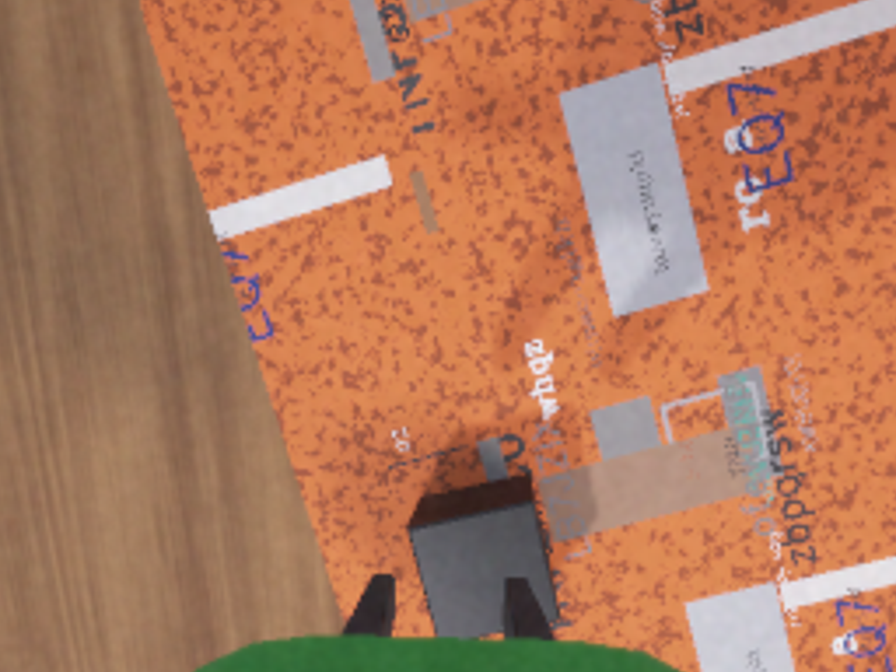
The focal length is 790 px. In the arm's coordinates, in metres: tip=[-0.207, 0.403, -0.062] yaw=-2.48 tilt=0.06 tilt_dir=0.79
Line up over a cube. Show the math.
Cube: pixel (477, 554)
Going straight down, the gripper lands at: (458, 546)
Error right in the image ≈ 0.005 m
Error up in the image ≈ -0.001 m
Image right, in the arm's axes = (cos(yaw), sin(yaw)) = (cos(-2.48), sin(-2.48)) = (-0.789, -0.614)
Image up, in the arm's axes = (-sin(yaw), cos(yaw)) = (0.614, -0.789)
Move = error right × image right + error up × image up = 0.005 × (-0.789, -0.614) + (-0.001) × (0.614, -0.789) = (-0.005, -0.002) m
Goal = tip + move = (-0.207, 0.403) + (-0.005, -0.002) = (-0.212, 0.401) m
Distance to move = √((-0.005)² + (-0.002)²) = 0.005 m
Lined up before the move (within 0.02 m)? 0.005 < 0.02, so yes
